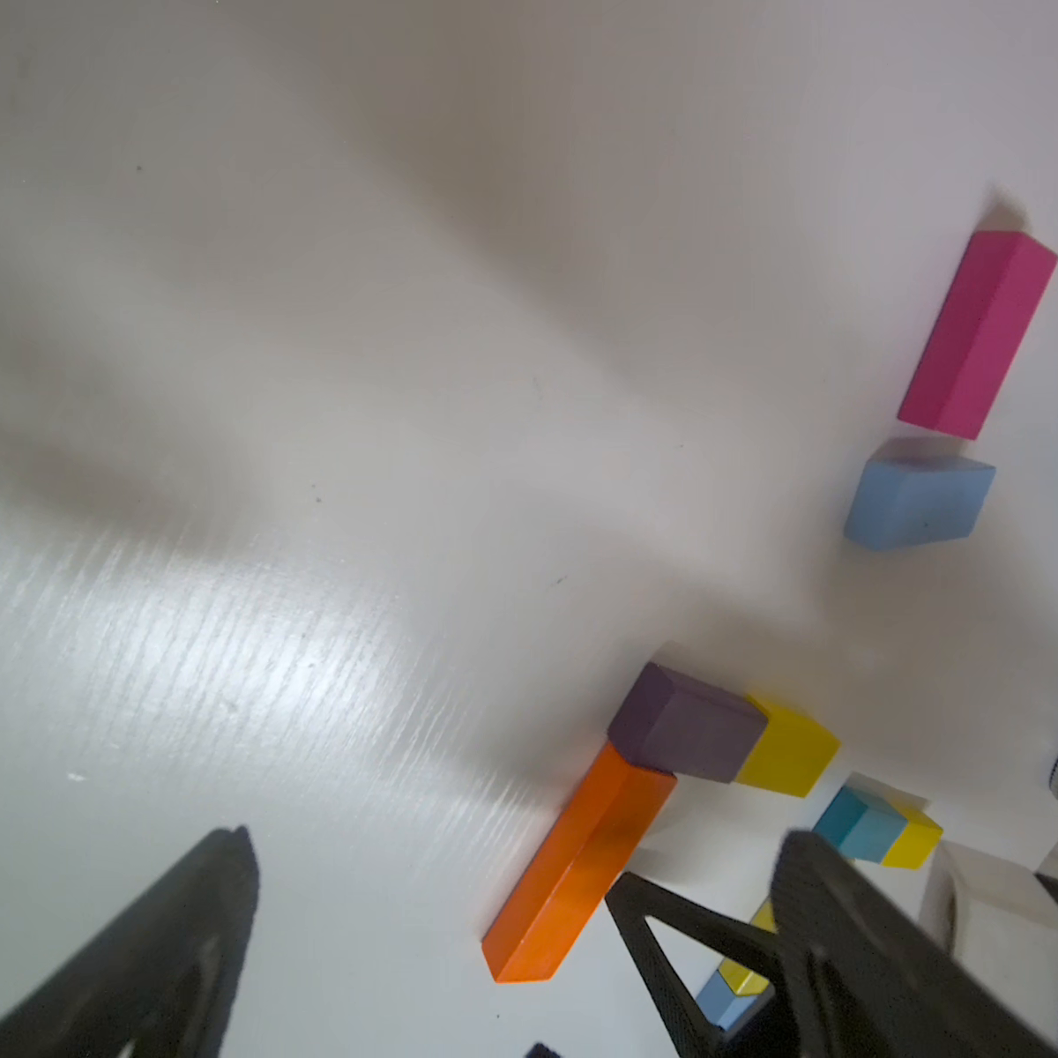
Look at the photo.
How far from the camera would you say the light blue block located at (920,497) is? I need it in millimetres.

Depth: 213 mm.

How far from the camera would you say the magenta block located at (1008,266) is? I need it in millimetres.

Depth: 185 mm.

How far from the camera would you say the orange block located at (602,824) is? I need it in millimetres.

Depth: 201 mm.

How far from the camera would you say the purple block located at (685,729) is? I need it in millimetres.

Depth: 201 mm.

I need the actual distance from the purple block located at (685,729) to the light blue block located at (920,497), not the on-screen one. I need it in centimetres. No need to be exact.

I get 12 cm.

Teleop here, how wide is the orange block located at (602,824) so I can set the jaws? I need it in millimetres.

I'd put it at 30 mm.

